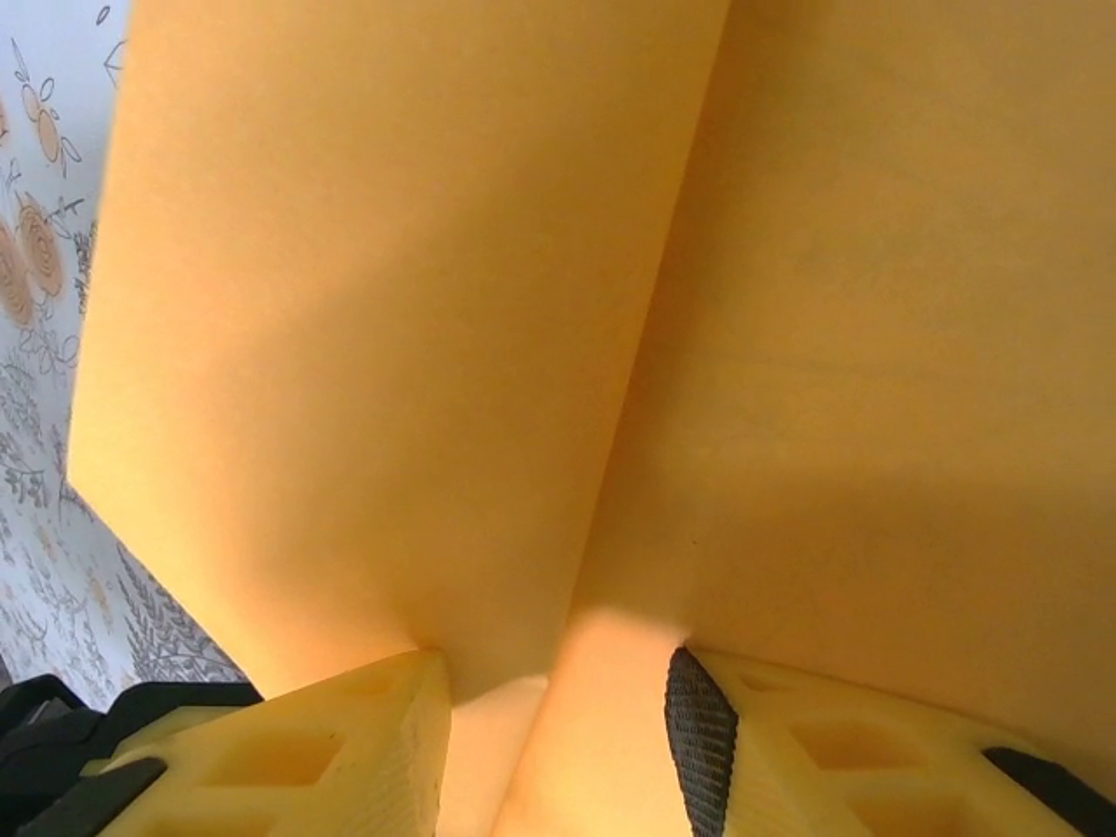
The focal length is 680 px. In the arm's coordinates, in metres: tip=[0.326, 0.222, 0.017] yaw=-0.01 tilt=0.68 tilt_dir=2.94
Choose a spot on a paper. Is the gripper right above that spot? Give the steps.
Paper: pixel (401, 314)
Where the gripper would land: (608, 645)
Error right in the picture ~ -0.016 m
Error up in the picture ~ 0.050 m
Picture right, in the arm's axes = (cos(yaw), sin(yaw)) = (cos(-0.01), sin(-0.01)) = (1.000, -0.010)
Picture up, in the arm's axes = (-sin(yaw), cos(yaw)) = (0.010, 1.000)
Move = error right * picture right + error up * picture up = -0.016 * (1.000, -0.010) + 0.050 * (0.010, 1.000) = (-0.015, 0.050) m
Target = tip + move = (0.326, 0.222) + (-0.015, 0.050) = (0.311, 0.272) m
Length of the move = sqrt((-0.015)**2 + 0.050**2) = 0.052 m
Lined up (within 0.02 m)? 0.052 >= 0.02, so no
